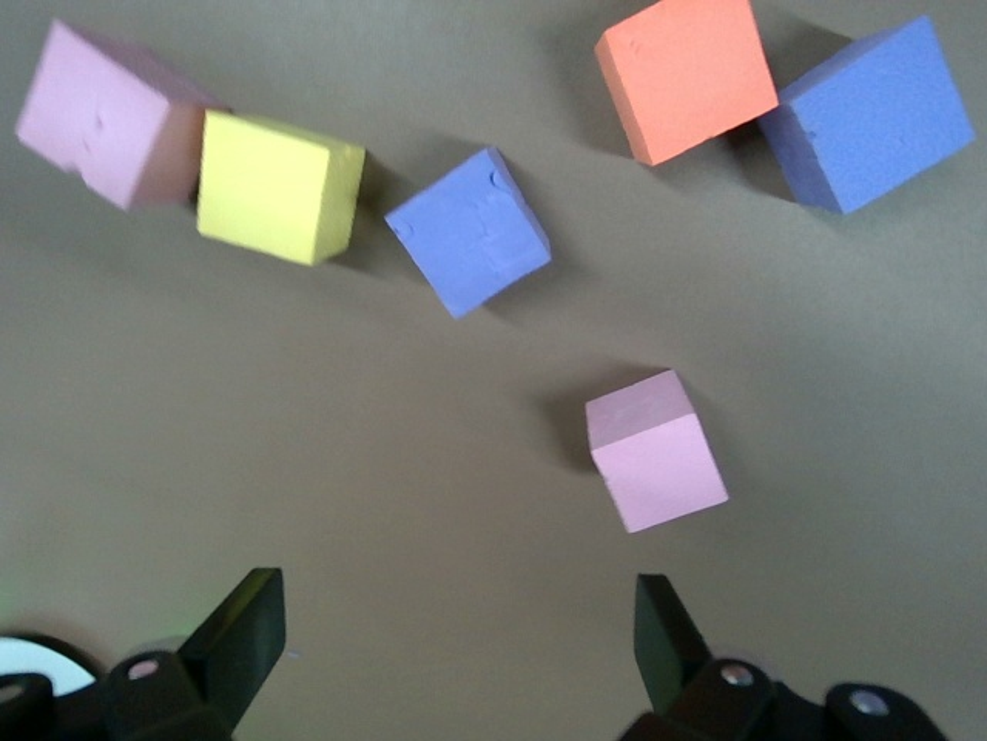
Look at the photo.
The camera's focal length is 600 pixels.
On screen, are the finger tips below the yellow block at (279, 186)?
yes

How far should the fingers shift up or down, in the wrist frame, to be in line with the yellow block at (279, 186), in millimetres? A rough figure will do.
up by 144 mm

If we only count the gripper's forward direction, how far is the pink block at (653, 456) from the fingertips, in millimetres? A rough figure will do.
roughly 163 mm

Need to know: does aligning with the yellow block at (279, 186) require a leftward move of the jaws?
yes

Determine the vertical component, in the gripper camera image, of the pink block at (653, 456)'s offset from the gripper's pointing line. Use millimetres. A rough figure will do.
up by 5 mm

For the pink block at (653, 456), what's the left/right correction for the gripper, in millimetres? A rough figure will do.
right by 95 mm

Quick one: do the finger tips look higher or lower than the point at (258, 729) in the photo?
higher

